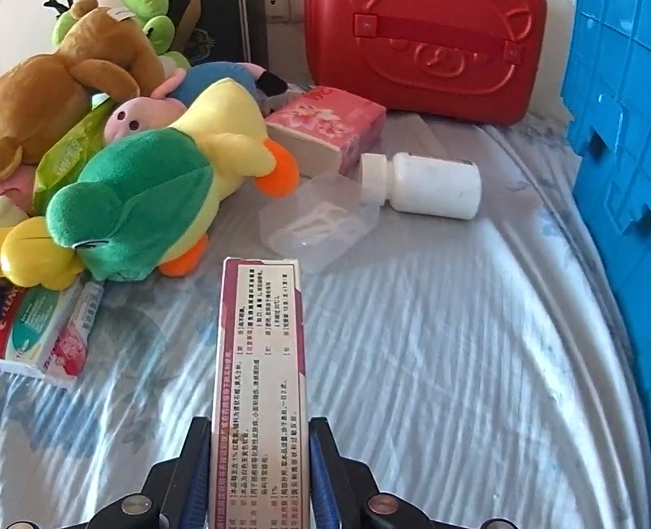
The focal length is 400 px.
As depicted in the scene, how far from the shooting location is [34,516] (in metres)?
0.14

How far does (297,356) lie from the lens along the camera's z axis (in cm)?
11.7

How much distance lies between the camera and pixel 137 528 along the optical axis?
0.06 m

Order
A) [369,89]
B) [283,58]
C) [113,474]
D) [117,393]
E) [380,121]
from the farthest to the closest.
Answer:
[283,58] > [369,89] > [380,121] > [117,393] > [113,474]

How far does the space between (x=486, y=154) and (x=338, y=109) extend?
180mm

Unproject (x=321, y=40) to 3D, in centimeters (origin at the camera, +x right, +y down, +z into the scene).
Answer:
(0.5, -26.1, 40.6)

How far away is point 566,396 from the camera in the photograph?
217 millimetres

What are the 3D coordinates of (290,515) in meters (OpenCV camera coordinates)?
(-0.007, 0.064, 0.086)

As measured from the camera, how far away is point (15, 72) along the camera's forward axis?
0.23m

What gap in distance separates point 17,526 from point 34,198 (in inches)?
9.90

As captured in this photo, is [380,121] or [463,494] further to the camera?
[380,121]

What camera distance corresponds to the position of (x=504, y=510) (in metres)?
0.17

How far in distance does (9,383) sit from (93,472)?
0.323ft

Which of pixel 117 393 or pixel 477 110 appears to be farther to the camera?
pixel 477 110

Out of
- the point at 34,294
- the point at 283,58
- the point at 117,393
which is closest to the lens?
the point at 117,393

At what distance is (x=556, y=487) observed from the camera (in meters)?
0.18

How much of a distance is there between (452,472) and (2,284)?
1.058ft

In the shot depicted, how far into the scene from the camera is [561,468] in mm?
186

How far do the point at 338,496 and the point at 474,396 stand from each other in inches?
6.77

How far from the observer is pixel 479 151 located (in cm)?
42.5

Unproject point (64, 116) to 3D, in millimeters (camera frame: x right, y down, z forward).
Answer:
(-204, -132, 257)

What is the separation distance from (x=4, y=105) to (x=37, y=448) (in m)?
0.27
